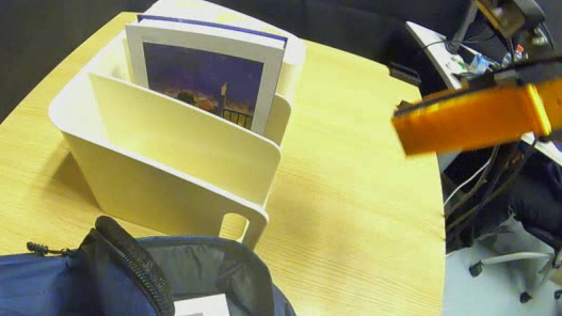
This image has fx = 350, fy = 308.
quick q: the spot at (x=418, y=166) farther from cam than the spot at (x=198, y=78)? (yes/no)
yes
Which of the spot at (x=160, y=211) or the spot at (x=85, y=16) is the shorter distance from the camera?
spot at (x=160, y=211)
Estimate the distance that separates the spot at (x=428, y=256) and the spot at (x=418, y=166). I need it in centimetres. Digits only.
20.0
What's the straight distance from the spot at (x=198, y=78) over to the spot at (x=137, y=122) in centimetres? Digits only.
9.7
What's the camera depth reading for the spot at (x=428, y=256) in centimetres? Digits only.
49.3
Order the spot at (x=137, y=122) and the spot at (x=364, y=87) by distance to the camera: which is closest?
spot at (x=137, y=122)
